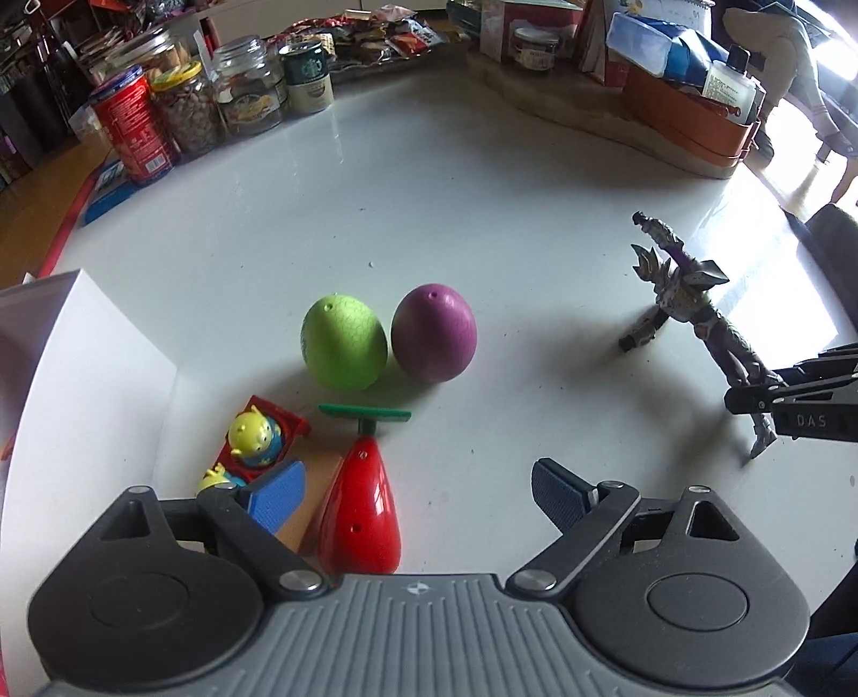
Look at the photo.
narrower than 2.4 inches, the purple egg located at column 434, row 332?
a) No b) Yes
b
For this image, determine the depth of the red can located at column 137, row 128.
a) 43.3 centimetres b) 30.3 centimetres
b
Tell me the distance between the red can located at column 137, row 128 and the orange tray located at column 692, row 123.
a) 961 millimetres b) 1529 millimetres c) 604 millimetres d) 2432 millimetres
c
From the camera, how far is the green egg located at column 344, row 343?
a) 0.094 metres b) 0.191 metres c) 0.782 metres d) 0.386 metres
b
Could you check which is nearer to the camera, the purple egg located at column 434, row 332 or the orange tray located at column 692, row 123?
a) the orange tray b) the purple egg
b
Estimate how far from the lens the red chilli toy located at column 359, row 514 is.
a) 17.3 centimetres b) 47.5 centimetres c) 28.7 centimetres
a
